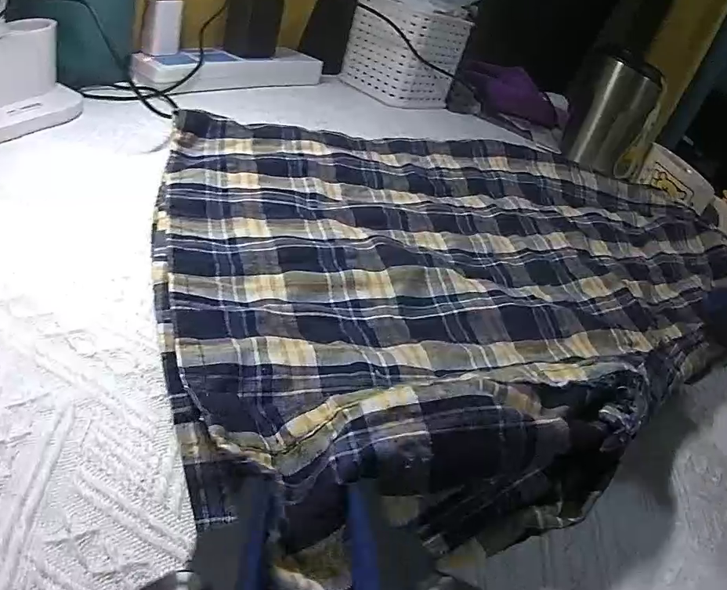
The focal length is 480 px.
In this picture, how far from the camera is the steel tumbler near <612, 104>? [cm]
around 46.4 cm
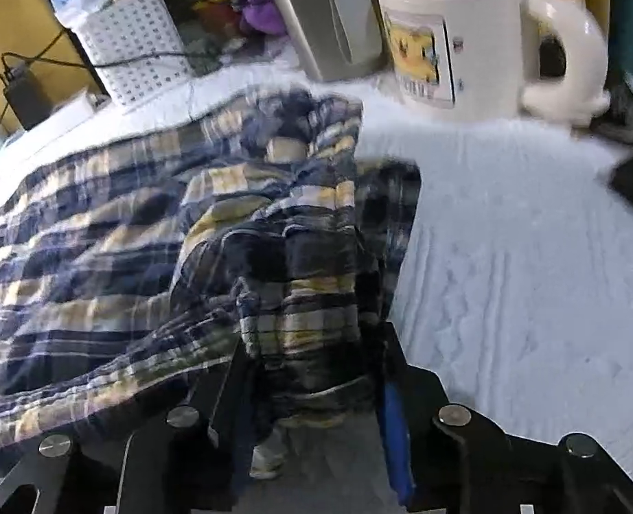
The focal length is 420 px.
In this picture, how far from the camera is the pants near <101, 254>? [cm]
around 19.5 cm
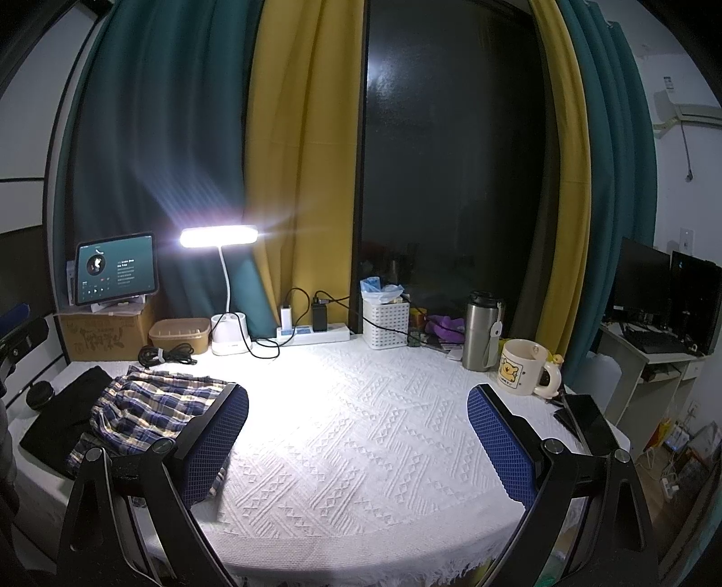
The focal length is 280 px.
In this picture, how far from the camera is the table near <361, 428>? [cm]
around 41.2 cm
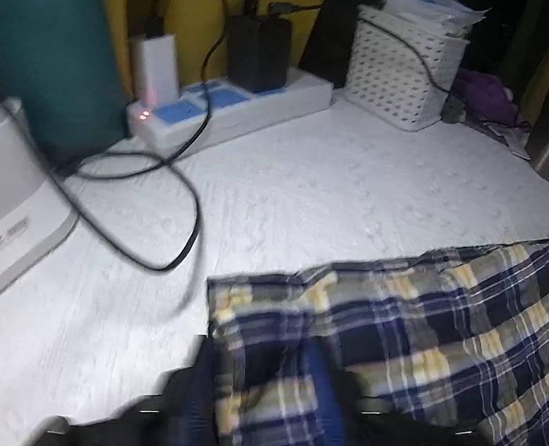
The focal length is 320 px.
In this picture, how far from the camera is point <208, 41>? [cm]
around 23.3 cm
